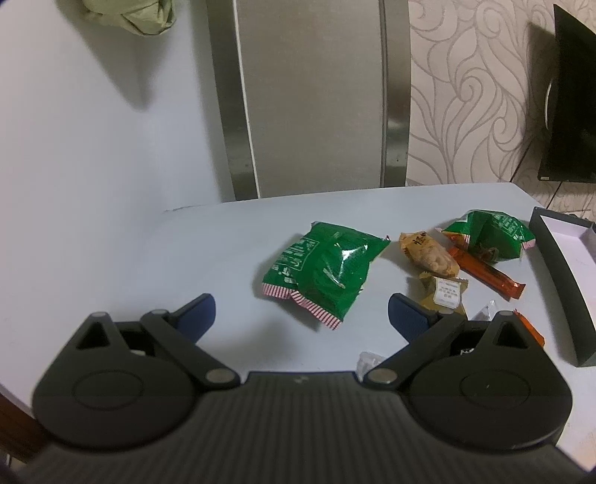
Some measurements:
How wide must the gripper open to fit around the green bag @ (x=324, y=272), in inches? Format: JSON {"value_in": 3.5}
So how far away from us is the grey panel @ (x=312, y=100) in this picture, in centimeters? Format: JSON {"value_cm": 49.7}
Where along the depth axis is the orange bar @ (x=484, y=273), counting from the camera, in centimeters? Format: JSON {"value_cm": 29.4}
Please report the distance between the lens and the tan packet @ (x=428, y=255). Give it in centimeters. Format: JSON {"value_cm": 30.2}
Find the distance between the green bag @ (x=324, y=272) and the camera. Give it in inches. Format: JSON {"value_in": 10.8}
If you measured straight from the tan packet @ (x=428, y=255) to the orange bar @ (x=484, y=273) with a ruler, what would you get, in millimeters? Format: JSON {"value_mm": 87}
